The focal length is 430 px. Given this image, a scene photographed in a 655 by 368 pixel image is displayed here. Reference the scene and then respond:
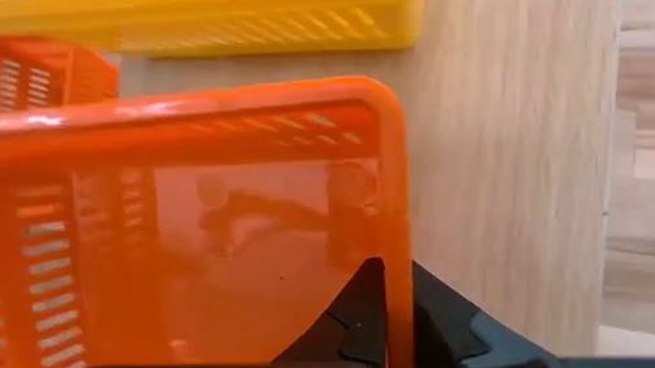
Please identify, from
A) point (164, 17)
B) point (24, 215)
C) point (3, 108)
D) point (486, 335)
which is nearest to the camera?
point (486, 335)

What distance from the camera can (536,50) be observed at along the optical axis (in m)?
0.134

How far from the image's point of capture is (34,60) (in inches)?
16.26

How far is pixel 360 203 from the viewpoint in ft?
0.494

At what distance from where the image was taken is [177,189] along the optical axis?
17.2 cm

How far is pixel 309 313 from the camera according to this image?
15.7cm

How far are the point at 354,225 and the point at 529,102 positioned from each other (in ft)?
0.232

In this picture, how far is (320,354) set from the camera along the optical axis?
0.060m

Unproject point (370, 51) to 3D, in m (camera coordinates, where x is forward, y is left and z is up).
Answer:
(0.157, -0.016, 0.048)

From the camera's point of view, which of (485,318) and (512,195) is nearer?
(485,318)

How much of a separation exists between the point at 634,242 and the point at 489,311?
0.542ft

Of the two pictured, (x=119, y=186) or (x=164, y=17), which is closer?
(x=164, y=17)

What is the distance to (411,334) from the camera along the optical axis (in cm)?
7.7

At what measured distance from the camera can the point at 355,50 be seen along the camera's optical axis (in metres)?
0.158

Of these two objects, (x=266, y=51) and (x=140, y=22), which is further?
(x=266, y=51)

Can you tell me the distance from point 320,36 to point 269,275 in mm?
88

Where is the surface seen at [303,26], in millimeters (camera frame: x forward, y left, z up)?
(131, 7, 47)

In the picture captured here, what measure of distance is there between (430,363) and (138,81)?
0.188m

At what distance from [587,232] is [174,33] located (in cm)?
14.5

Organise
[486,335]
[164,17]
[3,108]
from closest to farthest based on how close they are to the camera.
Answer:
[486,335]
[164,17]
[3,108]

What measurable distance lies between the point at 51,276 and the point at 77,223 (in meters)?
0.023

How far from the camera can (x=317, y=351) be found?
6.0 centimetres

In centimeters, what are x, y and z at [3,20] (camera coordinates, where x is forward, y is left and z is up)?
(13.1, 9.5, 4.8)
